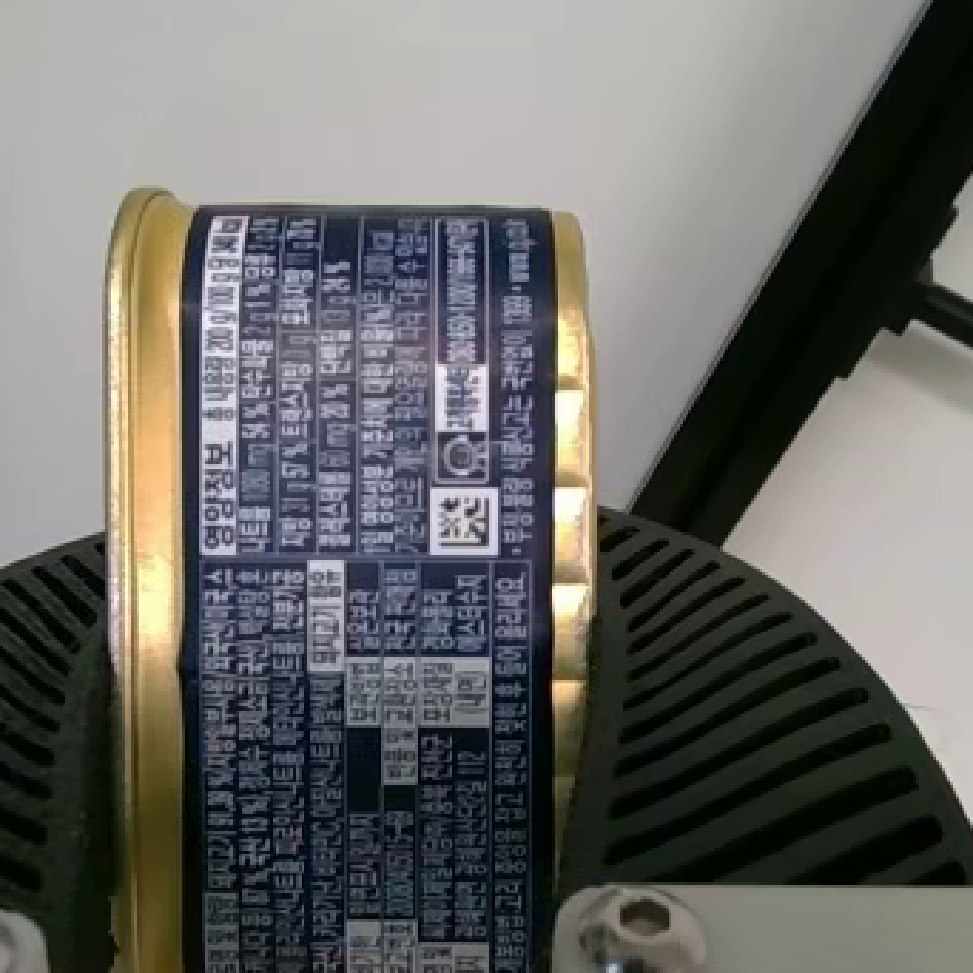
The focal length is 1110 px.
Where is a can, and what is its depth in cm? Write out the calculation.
Pixel: (368, 618)
Edges: (112, 618), (593, 618)
Size in pixels = 593 - 112 = 481 px
Real size: about 4.6 cm
Depth = focal length * real size / size in pixels = 1110 * 4.6 / 481 = 10.6 cm
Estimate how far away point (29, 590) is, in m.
0.114
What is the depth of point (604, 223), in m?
0.473
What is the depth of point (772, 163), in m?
0.441
